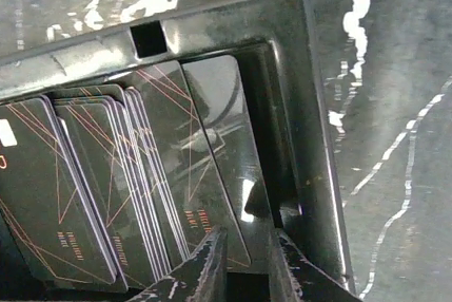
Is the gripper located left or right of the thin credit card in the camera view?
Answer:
right
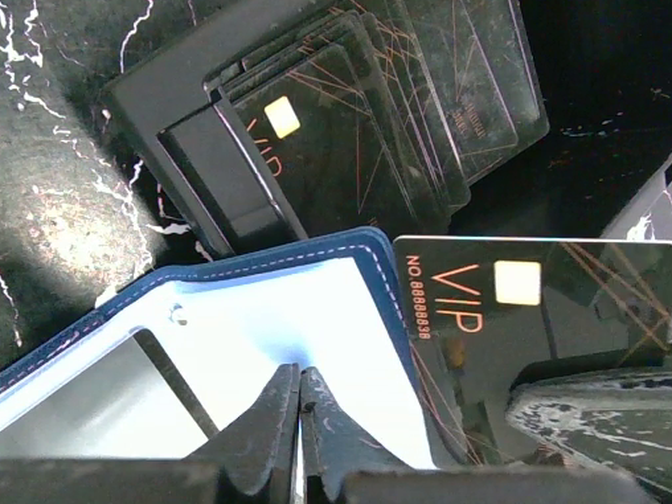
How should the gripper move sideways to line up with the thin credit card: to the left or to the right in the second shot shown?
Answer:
right
